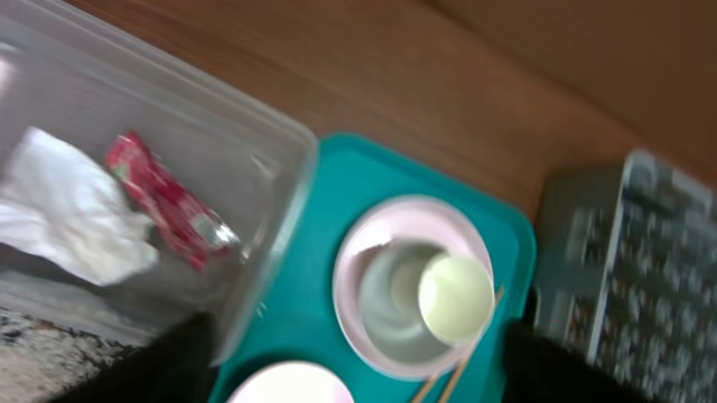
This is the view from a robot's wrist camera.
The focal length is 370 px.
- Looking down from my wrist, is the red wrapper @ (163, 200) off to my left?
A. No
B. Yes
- B.
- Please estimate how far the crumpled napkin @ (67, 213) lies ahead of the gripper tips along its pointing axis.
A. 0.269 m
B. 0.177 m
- B.
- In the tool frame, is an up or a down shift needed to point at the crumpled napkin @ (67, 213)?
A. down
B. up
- A.
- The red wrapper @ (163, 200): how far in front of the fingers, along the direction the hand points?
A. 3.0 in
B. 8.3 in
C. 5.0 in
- B.
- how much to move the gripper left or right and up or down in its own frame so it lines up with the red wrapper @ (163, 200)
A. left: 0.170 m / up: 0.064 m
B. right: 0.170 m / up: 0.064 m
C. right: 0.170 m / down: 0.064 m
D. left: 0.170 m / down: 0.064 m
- D.
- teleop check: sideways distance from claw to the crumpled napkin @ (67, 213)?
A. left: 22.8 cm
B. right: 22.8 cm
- A.
